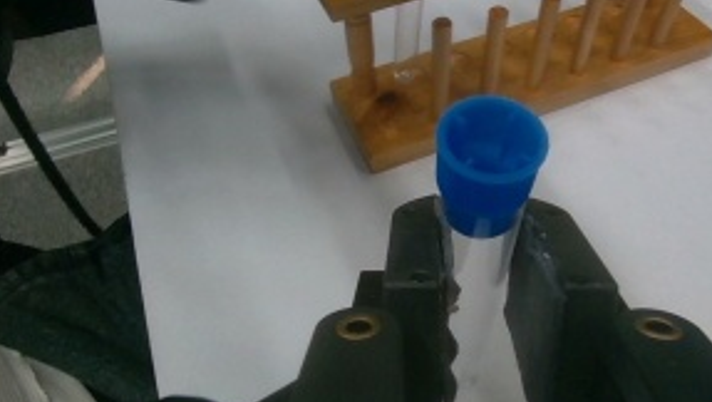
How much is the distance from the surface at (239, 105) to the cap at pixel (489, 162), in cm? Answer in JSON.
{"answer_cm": 29.4}
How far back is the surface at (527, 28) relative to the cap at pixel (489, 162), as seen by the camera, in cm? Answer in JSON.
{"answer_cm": 27.0}
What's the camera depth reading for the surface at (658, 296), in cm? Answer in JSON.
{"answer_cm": 23.0}
